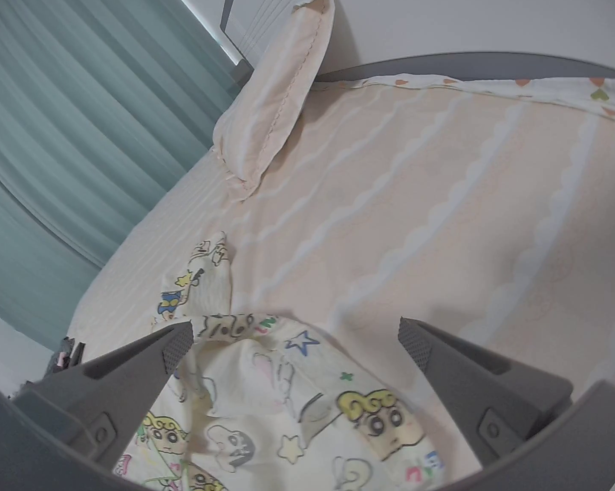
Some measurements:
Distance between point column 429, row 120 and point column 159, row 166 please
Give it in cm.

Point column 429, row 120 and point column 159, row 166 are 152.4 cm apart.

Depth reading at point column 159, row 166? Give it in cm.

In this image, the depth of point column 159, row 166 is roughly 119.1 cm.

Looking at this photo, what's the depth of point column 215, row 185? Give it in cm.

Relative to the camera, point column 215, row 185 sits at a depth of 50.3 cm.

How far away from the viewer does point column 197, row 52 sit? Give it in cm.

The z-distance from the camera to point column 197, row 52 is 94.9 cm.

